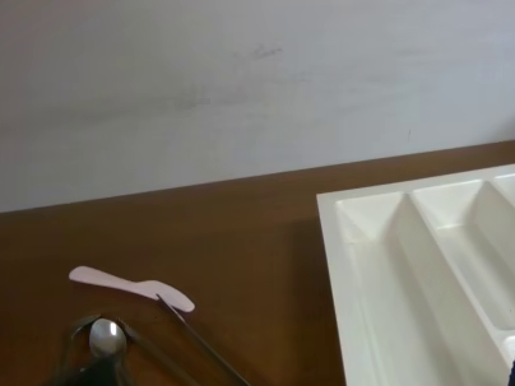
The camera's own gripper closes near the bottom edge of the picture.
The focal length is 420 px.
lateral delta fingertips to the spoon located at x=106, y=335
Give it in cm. 17.5 left
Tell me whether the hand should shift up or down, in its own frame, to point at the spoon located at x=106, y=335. down
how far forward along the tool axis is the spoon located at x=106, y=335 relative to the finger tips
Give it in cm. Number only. 19.8
